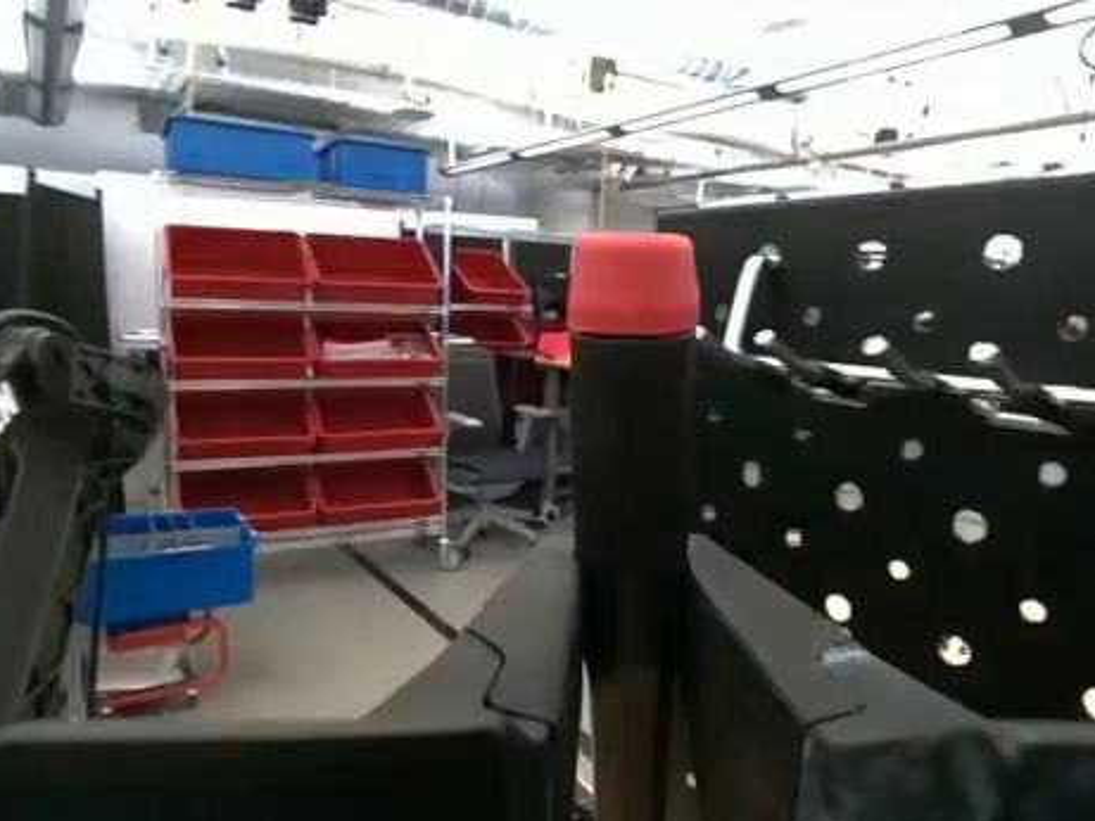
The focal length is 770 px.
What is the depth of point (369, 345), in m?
3.390
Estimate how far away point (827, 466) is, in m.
0.170
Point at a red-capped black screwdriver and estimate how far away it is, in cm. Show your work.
Pixel: (628, 475)
Edge pixels: (576, 543), (687, 543)
Apparent size = 687 - 576 = 111 px
Physical size ≈ 1.3 cm
Depth = focal length · physical size / apparent size = 770 · 1.3 / 111 = 9.0 cm
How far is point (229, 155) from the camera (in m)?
3.004
